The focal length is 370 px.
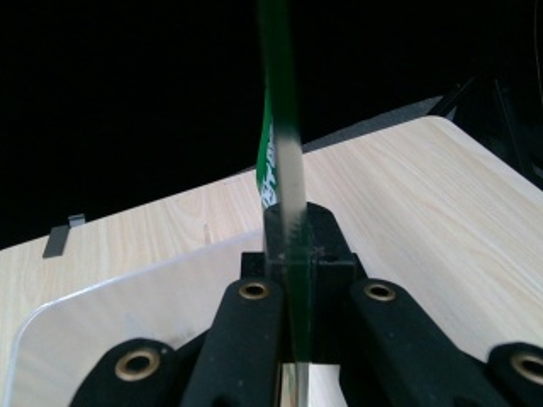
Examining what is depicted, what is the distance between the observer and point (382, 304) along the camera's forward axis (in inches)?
2.64

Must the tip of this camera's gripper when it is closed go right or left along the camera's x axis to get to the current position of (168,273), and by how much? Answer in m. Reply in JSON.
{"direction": "left", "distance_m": 0.081}

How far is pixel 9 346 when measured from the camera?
328 mm

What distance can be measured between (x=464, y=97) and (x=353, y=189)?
3.468ft

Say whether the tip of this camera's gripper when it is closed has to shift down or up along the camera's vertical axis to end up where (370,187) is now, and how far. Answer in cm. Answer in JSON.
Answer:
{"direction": "up", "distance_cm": 2.7}

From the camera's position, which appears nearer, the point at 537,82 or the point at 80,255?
the point at 80,255

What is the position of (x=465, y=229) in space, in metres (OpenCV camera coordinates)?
(0.193, 0.026, 0.374)

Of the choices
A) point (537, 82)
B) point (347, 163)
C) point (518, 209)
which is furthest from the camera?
point (537, 82)

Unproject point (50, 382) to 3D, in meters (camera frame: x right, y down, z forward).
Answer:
(-0.156, 0.126, 0.250)

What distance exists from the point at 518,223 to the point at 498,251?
4.6cm

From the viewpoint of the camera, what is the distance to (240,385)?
4.9 cm

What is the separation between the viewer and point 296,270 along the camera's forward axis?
0.259 ft

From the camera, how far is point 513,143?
4.014 ft

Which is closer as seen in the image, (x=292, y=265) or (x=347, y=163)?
(x=292, y=265)

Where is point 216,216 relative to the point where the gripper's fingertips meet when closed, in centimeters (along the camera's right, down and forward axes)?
(-6.8, 0.6, 30.6)

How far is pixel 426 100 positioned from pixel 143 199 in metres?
0.967

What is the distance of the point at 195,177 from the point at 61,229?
582 millimetres

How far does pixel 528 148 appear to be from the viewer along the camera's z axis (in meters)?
1.245

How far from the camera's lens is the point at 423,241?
36.9 centimetres

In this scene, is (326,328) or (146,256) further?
(146,256)

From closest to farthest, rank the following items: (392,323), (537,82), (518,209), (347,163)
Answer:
(392,323) < (518,209) < (347,163) < (537,82)

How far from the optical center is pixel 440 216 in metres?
0.389

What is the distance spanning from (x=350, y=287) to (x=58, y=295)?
37.8cm

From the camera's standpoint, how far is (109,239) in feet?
1.340

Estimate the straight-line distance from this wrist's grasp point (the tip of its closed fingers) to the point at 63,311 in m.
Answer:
0.218

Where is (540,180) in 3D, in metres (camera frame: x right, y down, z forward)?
(0.872, -0.074, 1.224)

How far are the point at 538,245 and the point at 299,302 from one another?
36.8 centimetres
